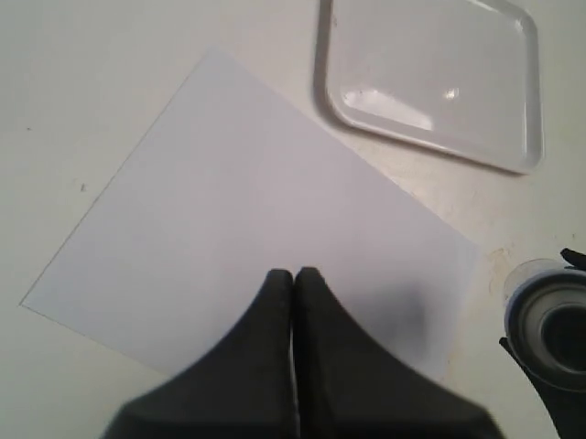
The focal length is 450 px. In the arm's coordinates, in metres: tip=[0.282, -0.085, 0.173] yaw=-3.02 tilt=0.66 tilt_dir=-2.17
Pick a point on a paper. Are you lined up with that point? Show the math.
Paper: at (234, 191)
Where the gripper would land if it went straight down: (157, 279)
Error right in the image ≈ 0.052 m
Error up in the image ≈ 0.060 m
Image right, in the arm's axes = (cos(yaw), sin(yaw)) = (cos(-3.02), sin(-3.02)) = (-0.993, -0.121)
Image up, in the arm's axes = (-sin(yaw), cos(yaw)) = (0.121, -0.993)
Move = error right × image right + error up × image up = 0.052 × (-0.993, -0.121) + 0.060 × (0.121, -0.993) = (-0.044, -0.066) m
New position = tip + move = (0.282, -0.085) + (-0.044, -0.066) = (0.238, -0.151) m
Length of the move = √((-0.044)² + (-0.066)²) = 0.079 m
Lined up (within 0.02 m)? 0.079 ≥ 0.02, so no
